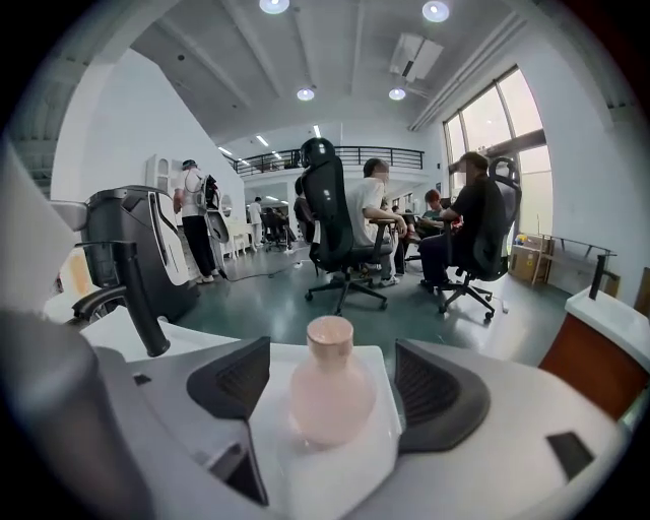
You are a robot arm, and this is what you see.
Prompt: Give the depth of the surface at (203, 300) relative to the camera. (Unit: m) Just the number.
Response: 1.24

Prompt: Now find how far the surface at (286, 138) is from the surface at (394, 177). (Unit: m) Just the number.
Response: 4.77

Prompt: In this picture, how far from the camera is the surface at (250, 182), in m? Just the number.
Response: 5.55

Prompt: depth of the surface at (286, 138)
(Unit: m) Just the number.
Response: 5.31

